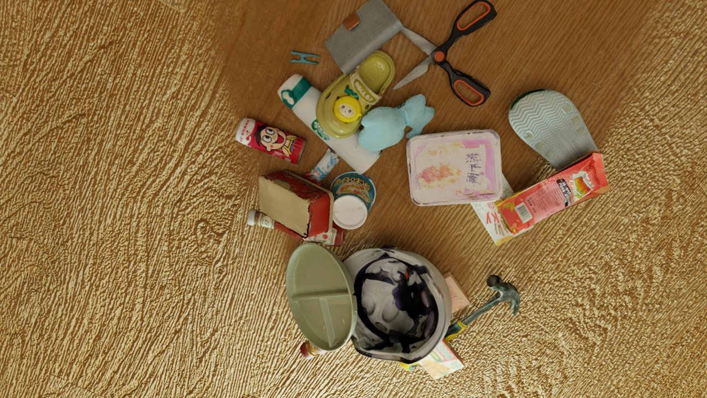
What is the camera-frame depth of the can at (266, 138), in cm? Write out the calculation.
Edges: (237, 128), (302, 153)
True span parallel to the image plane ≈ 13.7 cm
Apparent span = √((302 - 237)² + (153 - 128)²) = 70 px
Focal length ≈ 510 px
Distance = focal length × true span / apparent span = 510 × 13.7 / 70 = 99.8 cm
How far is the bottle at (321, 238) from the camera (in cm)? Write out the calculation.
Edges: (246, 218), (343, 238)
True span parallel to the image plane ≈ 20.6 cm
Apparent span = √((343 - 246)² + (238 - 218)²) = 99 px
Distance = focal length × true span / apparent span = 510 × 20.6 / 99 = 106.1 cm
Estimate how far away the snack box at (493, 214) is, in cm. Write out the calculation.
Edges: (501, 177), (532, 227)
True span parallel to the image plane ≈ 12.1 cm
Apparent span = √((532 - 501)² + (227 - 177)²) = 59 px
Distance = focal length × true span / apparent span = 510 × 12.1 / 59 = 104.6 cm
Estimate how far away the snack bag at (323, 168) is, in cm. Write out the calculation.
Edges: (336, 153), (310, 181)
True span parallel to the image plane ≈ 7.8 cm
Apparent span = √((336 - 310)² + (181 - 153)²) = 38 px
Distance = focal length × true span / apparent span = 510 × 7.8 / 38 = 104.7 cm
